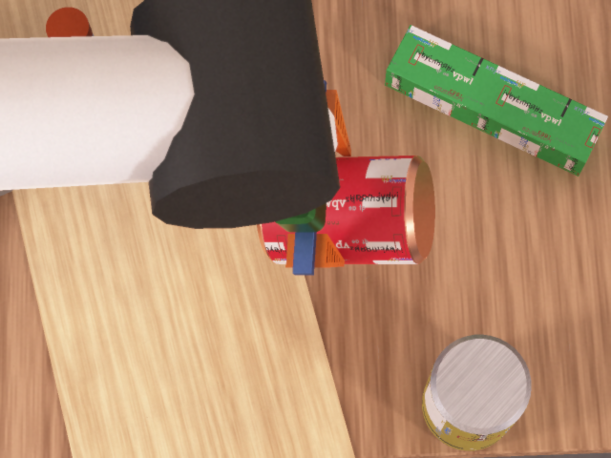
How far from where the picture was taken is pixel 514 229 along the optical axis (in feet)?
3.982

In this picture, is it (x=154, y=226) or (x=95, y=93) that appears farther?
(x=154, y=226)

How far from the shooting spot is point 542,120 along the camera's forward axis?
119.8cm

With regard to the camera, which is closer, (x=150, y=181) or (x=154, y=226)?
(x=150, y=181)

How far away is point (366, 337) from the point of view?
46.93 inches

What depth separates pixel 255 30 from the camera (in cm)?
76.5

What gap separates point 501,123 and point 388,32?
137 millimetres

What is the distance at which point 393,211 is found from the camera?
3.171 ft

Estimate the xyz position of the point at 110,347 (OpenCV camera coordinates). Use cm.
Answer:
(-15.8, 9.6, 119.0)

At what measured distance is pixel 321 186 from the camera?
78.4 centimetres

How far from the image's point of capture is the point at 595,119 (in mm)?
1198

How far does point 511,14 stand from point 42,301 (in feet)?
1.531

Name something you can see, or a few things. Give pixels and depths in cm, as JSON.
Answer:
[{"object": "box", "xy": [495, 100], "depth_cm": 120.3}]

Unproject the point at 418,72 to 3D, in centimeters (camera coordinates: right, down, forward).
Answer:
(9.3, -12.9, 121.1)

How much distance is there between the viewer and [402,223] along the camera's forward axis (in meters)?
0.966

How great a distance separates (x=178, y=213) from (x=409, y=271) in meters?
0.442

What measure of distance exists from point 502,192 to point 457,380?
214 millimetres
